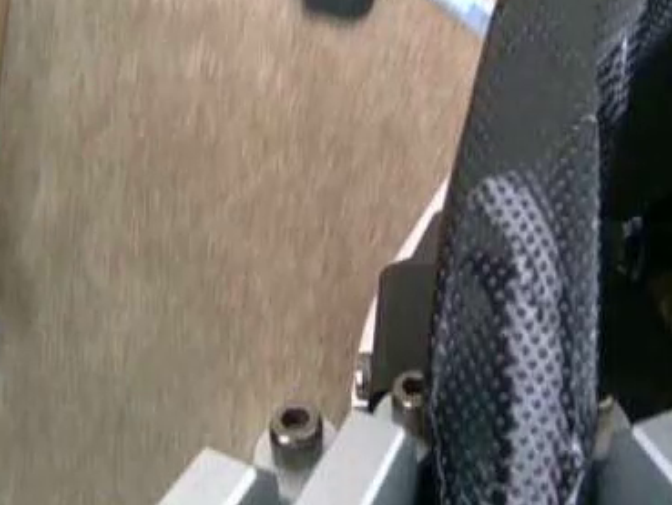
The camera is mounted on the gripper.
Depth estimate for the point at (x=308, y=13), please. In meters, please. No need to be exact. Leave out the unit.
0.43
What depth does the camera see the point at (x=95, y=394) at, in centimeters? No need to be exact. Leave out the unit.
35
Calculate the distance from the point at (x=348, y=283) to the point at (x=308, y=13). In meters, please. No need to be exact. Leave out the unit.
0.15
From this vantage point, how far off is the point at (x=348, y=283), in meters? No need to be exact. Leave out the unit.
0.40
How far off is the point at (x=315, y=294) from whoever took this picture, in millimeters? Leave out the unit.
393
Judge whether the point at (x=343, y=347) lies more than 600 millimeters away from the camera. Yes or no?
no
